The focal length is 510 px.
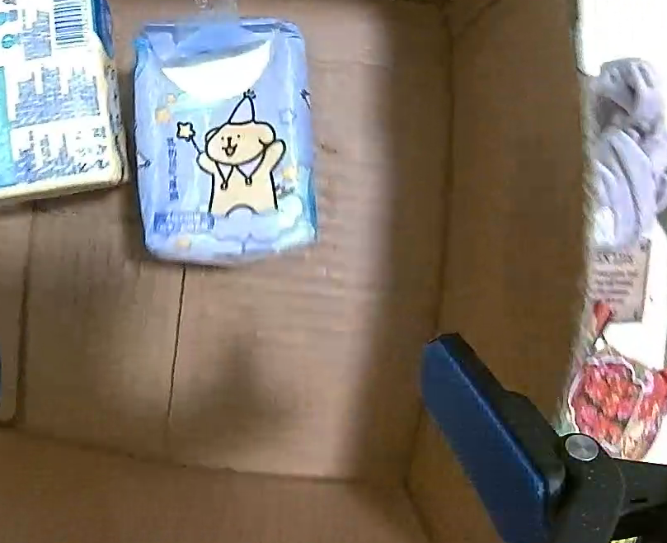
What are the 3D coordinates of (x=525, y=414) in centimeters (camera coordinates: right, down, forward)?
(3.8, 2.8, 9.0)

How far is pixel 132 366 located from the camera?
10.03 inches

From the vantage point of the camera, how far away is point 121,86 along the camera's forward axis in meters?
0.24

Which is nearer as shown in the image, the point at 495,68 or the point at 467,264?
the point at 495,68

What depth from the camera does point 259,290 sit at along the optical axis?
25.8 cm

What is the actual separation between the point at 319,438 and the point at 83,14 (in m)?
0.25

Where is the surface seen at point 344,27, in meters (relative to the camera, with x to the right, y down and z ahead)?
(0.010, -0.129, 0.251)

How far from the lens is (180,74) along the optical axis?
0.21 m

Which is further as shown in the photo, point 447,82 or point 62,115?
point 447,82

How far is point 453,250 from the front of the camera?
26.5 centimetres

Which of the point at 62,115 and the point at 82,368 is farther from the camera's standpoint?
the point at 82,368

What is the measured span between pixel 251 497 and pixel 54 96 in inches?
8.96

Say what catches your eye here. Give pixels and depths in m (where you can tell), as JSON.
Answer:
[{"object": "blue pack", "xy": [223, 147], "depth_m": 0.216}, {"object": "yellow pack", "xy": [44, 93], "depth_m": 0.192}, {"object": "box", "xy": [502, 143], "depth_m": 0.220}, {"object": "lilac cloth", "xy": [630, 126]}]

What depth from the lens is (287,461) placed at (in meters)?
0.28

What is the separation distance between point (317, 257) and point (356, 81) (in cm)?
9.4

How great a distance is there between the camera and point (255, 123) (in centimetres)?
21.8

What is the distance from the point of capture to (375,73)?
0.838 ft

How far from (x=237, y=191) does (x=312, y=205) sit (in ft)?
0.12
